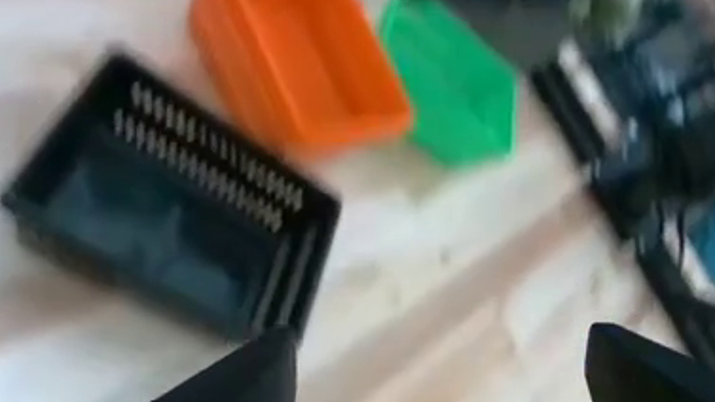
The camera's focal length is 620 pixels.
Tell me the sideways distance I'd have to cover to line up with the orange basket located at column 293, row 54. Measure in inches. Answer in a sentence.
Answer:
The horizontal offset in the image from the tool tip to the orange basket located at column 293, row 54 is 3.4in to the left.
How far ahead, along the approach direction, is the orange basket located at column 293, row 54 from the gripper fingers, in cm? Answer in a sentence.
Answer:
The approach-axis offset between the TCP and the orange basket located at column 293, row 54 is 41.8cm.
